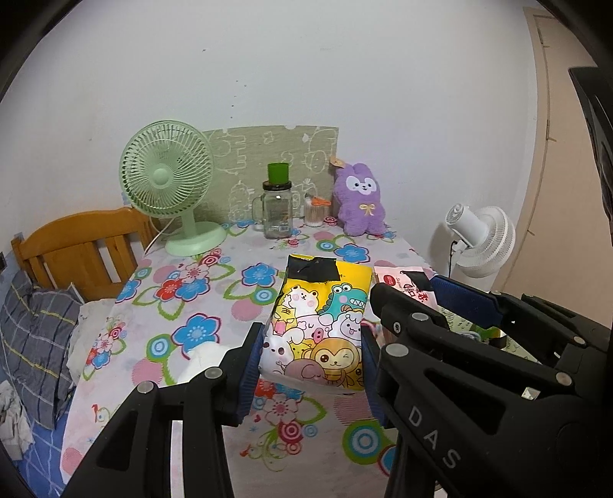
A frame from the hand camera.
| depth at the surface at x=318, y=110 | 56.2 cm. |
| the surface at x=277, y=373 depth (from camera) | 9.9 cm. |
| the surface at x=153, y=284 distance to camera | 43.0 cm. |
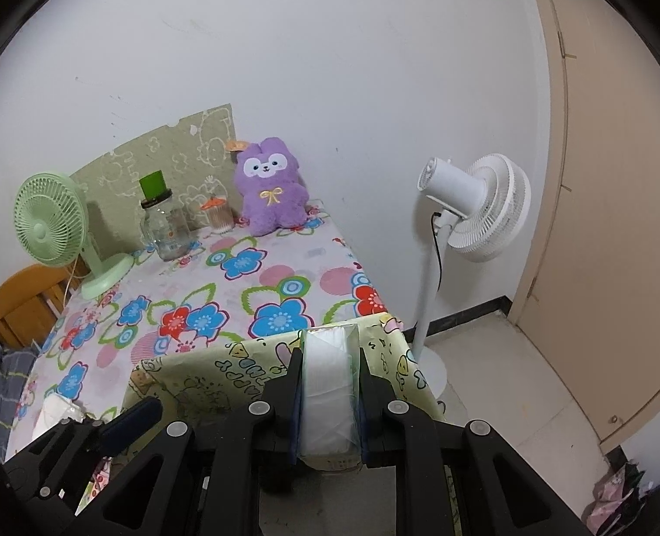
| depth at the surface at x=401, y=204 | 74.6 cm. |
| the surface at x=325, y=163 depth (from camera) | 63.4 cm. |
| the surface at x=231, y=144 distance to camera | 54.2 cm. |
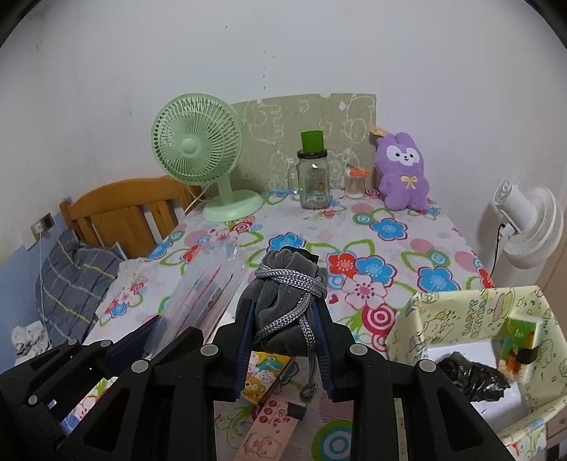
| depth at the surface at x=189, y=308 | 13.5 cm. |
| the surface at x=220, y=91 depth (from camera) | 57.6 cm. |
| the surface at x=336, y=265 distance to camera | 38.3 cm. |
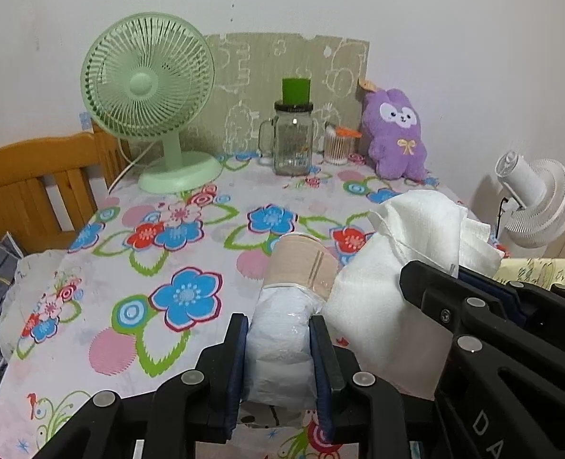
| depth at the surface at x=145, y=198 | 49.8 cm. |
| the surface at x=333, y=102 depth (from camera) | 63.4 cm. |
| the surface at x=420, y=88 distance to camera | 61.8 cm. |
